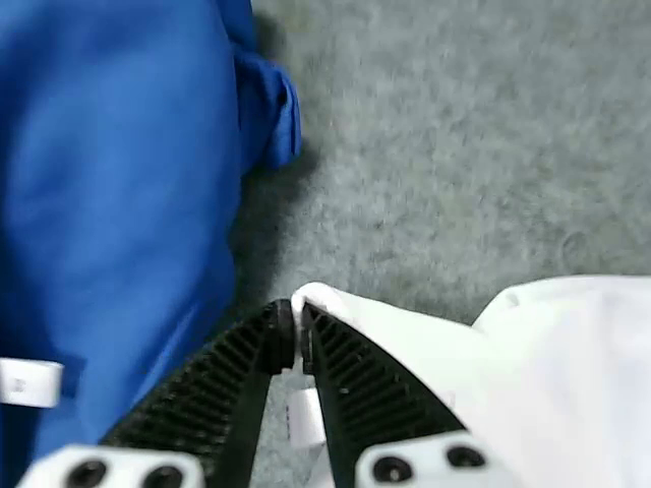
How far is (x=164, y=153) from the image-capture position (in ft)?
0.455

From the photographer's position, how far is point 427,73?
0.200 m

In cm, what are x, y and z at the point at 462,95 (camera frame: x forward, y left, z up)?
(19.4, -6.2, 6.0)

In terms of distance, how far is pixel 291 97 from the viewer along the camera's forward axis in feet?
0.556

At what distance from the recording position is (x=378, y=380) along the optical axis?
0.095 metres

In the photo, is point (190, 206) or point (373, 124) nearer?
point (190, 206)

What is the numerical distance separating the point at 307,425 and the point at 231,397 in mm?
49

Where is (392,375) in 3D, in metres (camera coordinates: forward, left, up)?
(0.096, -0.016, -0.029)

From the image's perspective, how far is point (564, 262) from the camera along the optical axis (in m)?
0.169

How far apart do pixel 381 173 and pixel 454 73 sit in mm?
56

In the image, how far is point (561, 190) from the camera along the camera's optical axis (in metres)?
0.178

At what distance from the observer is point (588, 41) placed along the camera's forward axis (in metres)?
0.199

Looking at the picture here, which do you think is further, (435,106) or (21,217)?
(435,106)

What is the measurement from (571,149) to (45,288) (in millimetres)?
194

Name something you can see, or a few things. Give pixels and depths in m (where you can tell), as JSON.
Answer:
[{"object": "blue shirt", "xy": [113, 203], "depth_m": 0.138}, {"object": "white shirt", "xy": [549, 356]}]

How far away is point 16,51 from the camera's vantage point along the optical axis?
0.134 m

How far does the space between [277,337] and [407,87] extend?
0.131 meters

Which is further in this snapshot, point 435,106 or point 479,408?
point 435,106
